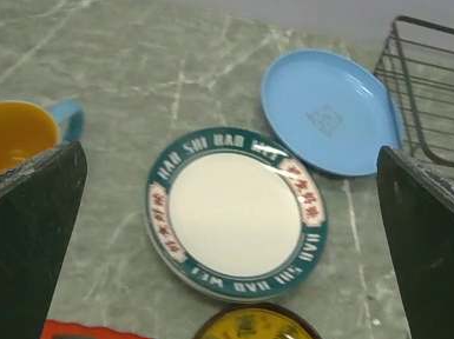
Q1. Image-space vertical direction needed to move the green-rimmed plate at (235, 201) onto the light-blue plate at (333, 115): up or down?
1) up
2) down
A1. 1

Q2. I need to know whether the green-rimmed plate at (235, 201) is too wide for fingers that open to 300 mm. Is it?
1) Yes
2) No
A2. 2

Q3. What horizontal direction, left or right, takes the green-rimmed plate at (235, 201) to the light-blue plate at (333, 115) in this picture?
1) right
2) left
A3. 1

